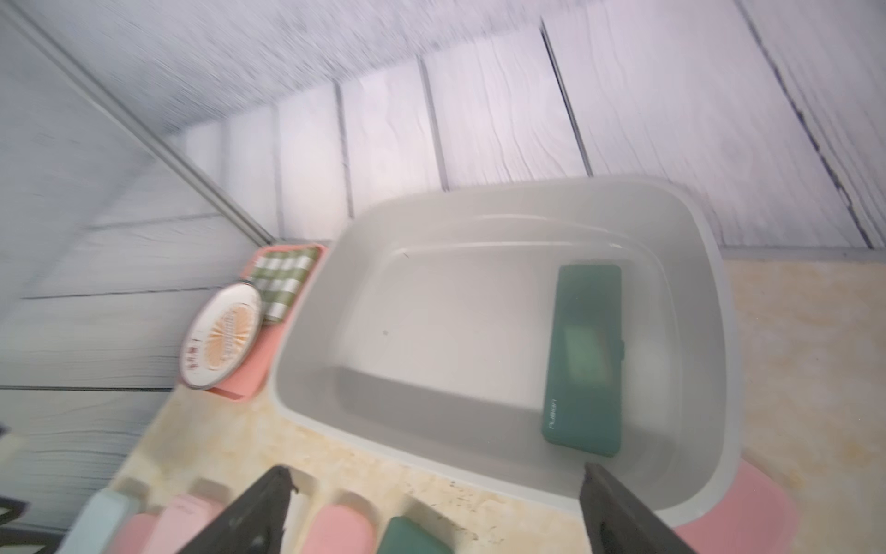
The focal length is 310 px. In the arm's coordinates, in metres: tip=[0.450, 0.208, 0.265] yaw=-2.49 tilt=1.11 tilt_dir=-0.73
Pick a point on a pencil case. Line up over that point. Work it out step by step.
Pencil case: at (582, 360)
Where the gripper would land: (520, 501)
Error right in the image ~ 0.070 m
Error up in the image ~ 0.115 m
Image right, in the arm's axes = (cos(yaw), sin(yaw)) = (cos(-2.49), sin(-2.49)) = (-0.795, -0.606)
Image up, in the arm's axes = (-sin(yaw), cos(yaw)) = (0.606, -0.795)
Move = error right * image right + error up * image up = 0.070 * (-0.795, -0.606) + 0.115 * (0.606, -0.795) = (0.014, -0.134) m
New position = tip + move = (0.450, 0.208) + (0.014, -0.134) = (0.464, 0.074) m
Length of the move = sqrt(0.014**2 + (-0.134)**2) = 0.135 m
Lined up before moving (within 0.02 m)? 0.135 >= 0.02, so no
